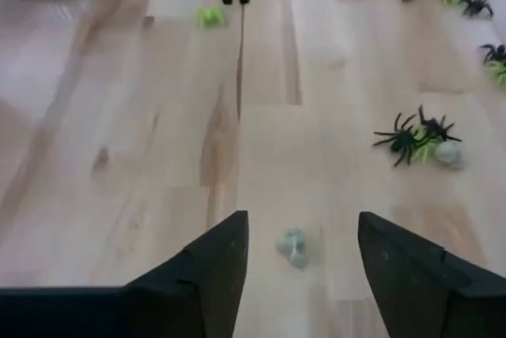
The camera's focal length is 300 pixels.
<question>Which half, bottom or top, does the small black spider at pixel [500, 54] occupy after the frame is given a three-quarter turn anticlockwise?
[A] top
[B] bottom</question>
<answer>B</answer>
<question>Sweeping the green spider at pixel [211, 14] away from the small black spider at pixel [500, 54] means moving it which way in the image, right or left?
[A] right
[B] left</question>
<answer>B</answer>
